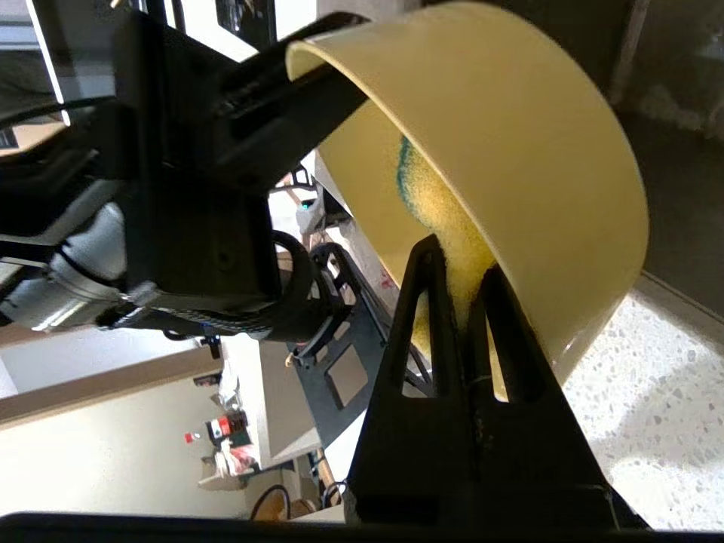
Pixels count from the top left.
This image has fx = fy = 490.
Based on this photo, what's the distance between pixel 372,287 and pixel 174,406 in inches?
135.3
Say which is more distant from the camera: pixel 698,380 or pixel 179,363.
pixel 179,363
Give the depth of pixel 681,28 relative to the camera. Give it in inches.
13.2
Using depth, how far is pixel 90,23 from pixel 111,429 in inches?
122.7
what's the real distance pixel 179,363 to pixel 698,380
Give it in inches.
154.9
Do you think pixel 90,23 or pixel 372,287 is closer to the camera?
pixel 372,287
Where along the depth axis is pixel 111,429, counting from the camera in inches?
138.2
